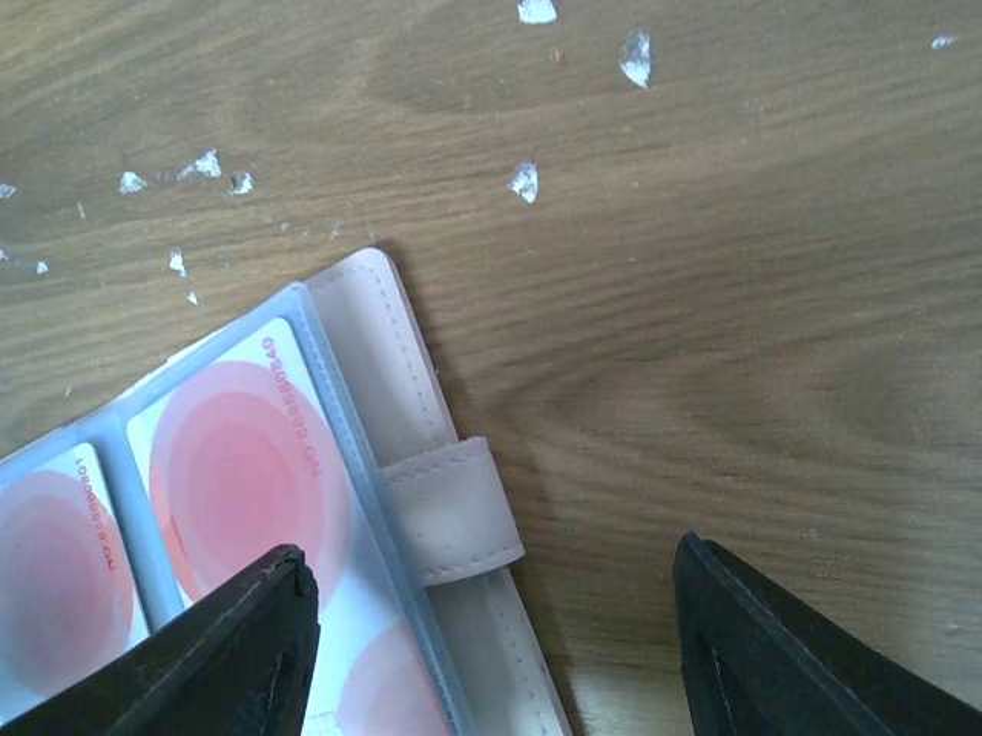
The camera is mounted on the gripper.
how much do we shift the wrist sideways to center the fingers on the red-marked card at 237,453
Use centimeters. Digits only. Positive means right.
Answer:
-5.1
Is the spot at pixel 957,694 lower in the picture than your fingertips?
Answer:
yes
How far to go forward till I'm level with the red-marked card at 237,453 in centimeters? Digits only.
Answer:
2.7
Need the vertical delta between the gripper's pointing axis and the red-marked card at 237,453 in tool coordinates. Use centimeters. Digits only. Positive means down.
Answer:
-0.5
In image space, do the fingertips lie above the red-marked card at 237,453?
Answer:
no
